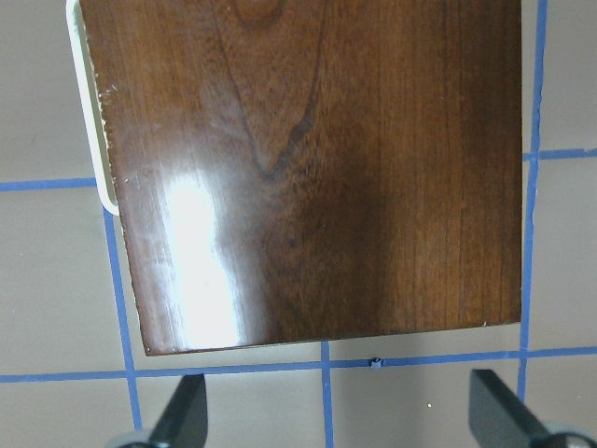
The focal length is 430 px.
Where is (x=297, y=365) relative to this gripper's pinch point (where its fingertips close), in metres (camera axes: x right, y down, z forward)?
(-0.017, 0.114, 0.372)

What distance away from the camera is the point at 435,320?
0.294 m

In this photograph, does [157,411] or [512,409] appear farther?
[157,411]

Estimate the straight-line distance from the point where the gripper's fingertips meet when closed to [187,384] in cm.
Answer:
5.4

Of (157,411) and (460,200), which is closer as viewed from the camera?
(460,200)

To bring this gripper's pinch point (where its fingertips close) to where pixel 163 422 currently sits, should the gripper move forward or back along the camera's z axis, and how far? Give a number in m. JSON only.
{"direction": "back", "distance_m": 0.046}

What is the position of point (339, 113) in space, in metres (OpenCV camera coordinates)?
(0.024, -0.069, 0.268)

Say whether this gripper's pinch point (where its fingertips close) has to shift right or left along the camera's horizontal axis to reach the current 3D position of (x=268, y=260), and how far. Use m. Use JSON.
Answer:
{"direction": "left", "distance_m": 0.034}

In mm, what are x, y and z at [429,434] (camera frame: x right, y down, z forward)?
(164, 265, 550)

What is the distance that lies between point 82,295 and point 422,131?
17.47 inches

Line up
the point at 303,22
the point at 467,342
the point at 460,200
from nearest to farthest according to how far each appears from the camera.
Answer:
the point at 303,22
the point at 460,200
the point at 467,342

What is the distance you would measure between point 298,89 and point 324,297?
136mm

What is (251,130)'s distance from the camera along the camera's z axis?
0.270m

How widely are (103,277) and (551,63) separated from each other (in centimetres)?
55.7

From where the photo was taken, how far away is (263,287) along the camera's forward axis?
29.1 centimetres

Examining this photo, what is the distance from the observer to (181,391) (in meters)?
0.131

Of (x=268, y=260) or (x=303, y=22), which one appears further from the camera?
(x=268, y=260)

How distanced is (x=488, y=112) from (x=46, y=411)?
0.606 m

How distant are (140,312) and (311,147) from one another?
6.31 inches

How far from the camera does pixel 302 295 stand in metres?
0.292

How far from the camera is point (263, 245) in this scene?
28.5 cm

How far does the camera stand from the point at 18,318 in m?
0.526

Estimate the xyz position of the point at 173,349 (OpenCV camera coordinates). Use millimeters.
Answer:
(-89, 86, 300)

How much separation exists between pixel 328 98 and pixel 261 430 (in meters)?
0.448

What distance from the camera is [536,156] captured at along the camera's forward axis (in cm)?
47.8

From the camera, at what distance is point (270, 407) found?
1.787ft

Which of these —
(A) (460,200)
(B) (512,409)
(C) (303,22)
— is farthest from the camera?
(A) (460,200)
